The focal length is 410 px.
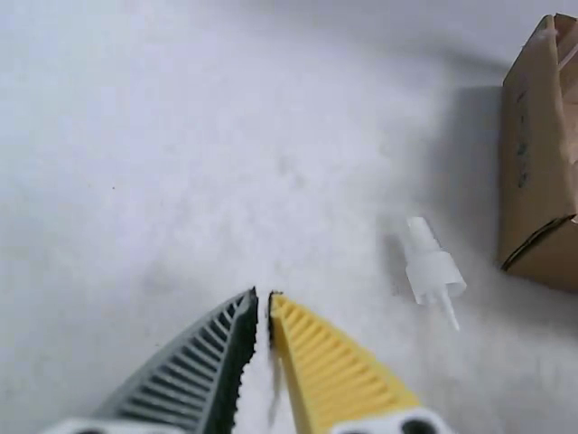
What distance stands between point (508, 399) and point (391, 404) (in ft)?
0.414

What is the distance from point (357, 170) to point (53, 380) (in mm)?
174

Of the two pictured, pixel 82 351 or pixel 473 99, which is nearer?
pixel 82 351

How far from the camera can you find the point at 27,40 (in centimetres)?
25.7

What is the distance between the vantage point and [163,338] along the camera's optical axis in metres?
0.172

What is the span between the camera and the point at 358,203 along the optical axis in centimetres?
22.0

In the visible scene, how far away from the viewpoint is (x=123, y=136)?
0.226 meters

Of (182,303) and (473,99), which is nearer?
(182,303)

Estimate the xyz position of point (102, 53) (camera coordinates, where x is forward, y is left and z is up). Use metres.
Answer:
(0.258, 0.119, 0.103)

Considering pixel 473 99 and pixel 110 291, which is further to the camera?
pixel 473 99

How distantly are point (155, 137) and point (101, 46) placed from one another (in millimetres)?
86

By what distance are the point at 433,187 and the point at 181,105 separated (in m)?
0.154

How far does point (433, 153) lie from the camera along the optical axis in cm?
24.5

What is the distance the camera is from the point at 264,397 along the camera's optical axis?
0.540 feet

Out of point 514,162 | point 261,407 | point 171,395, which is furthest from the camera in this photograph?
point 514,162

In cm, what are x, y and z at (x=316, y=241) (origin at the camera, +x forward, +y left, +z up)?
(20.4, -1.3, -1.2)

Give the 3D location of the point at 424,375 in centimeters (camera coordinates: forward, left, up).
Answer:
(17.6, -5.7, -6.8)

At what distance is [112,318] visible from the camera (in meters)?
0.174

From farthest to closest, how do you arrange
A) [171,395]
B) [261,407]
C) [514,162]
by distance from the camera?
[514,162]
[261,407]
[171,395]

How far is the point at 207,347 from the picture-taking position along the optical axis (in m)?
0.096

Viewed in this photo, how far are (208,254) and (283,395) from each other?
7.1cm

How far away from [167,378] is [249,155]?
159 mm

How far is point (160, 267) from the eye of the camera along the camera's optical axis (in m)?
0.188
